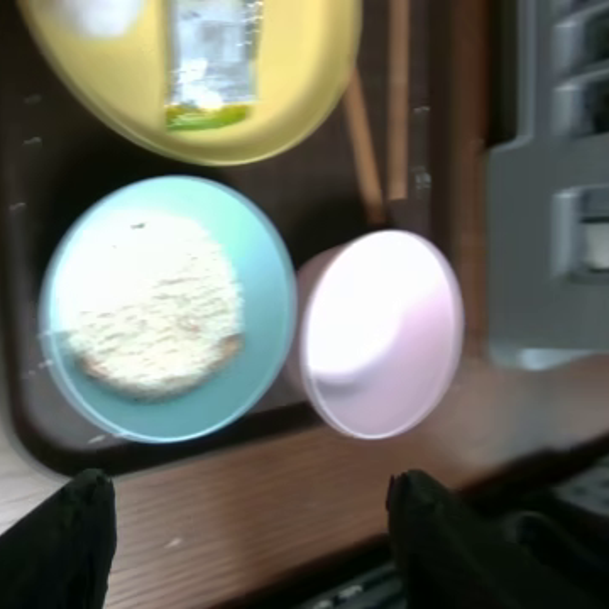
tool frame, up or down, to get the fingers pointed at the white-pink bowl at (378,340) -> Down.
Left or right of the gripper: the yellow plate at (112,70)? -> Left.
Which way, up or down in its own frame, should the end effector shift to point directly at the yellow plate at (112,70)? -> Up.
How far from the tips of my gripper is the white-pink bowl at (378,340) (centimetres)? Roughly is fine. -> ~28 cm.
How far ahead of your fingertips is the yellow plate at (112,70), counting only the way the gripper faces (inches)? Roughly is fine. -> ~8 in.
